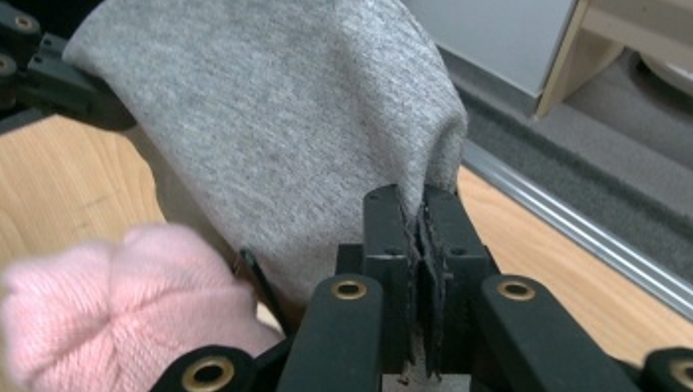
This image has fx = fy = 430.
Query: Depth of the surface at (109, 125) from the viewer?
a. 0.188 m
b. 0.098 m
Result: a
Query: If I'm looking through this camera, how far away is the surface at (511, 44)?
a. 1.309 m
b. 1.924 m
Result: a
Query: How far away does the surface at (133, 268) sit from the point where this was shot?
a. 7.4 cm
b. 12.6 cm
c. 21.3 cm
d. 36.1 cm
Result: b
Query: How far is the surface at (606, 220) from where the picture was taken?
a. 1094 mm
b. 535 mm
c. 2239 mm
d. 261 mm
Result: a
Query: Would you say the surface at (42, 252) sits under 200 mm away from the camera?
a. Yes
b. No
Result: b
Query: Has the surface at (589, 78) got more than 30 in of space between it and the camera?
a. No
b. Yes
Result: b
